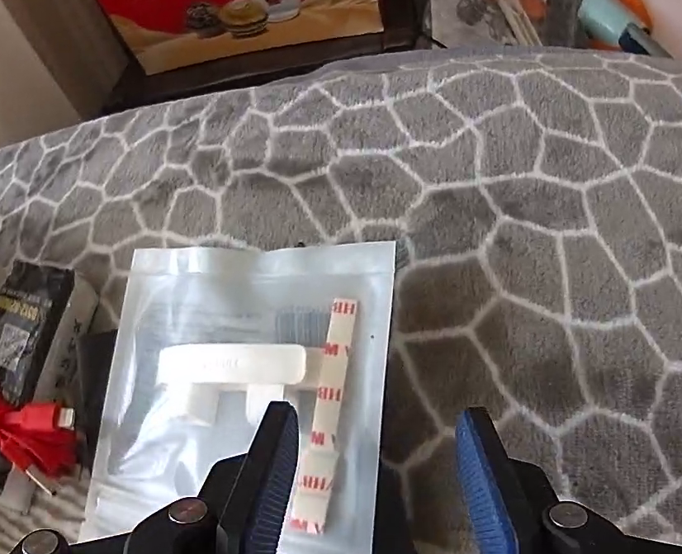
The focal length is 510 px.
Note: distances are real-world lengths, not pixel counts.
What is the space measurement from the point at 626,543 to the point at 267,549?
0.062m

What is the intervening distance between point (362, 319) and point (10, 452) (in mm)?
133

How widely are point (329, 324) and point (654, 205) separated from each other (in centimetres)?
13.0

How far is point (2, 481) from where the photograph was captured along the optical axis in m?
0.150

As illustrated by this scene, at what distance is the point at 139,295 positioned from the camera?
177 millimetres

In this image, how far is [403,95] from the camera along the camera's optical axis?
219 millimetres

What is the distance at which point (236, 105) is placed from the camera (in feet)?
0.789

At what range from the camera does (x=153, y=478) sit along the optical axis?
0.149m

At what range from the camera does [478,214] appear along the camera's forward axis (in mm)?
180

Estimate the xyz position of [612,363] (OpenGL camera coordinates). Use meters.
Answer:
(0.085, -0.027, -0.142)

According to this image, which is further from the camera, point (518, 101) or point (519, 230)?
point (518, 101)

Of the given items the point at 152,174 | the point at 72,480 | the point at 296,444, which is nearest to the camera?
the point at 296,444

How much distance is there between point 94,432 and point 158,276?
64 mm

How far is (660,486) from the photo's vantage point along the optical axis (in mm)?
120

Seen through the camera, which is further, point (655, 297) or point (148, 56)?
point (148, 56)

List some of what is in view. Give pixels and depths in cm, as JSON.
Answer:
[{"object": "small black packet", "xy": [16, 330], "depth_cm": 17.6}]

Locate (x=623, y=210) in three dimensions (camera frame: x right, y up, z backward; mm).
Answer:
(105, 25, -167)

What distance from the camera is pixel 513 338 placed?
15.4cm
